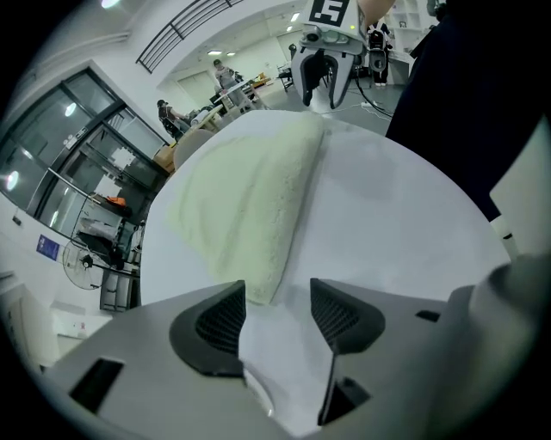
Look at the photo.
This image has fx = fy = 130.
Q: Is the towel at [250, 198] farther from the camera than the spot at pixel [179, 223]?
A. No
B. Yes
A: A.
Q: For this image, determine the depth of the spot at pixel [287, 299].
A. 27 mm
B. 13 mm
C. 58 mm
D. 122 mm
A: D.
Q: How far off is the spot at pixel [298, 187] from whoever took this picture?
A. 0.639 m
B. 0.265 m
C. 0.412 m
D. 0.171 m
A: D.
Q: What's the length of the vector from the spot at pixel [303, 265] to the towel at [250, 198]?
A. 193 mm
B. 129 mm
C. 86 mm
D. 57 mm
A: B.
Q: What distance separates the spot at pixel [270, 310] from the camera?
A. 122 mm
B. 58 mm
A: A.
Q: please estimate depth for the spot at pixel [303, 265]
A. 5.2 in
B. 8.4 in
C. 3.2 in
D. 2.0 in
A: A.
